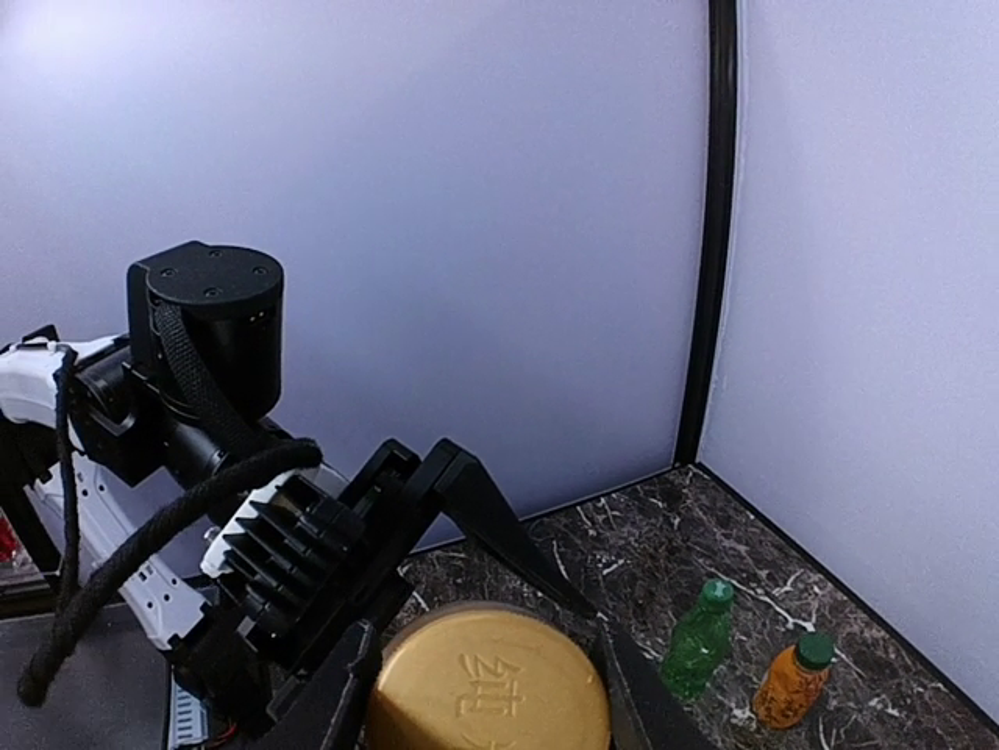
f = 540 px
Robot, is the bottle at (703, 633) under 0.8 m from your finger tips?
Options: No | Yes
Yes
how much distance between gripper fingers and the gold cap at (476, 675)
0.7 in
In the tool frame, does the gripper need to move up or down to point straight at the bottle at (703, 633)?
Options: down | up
down
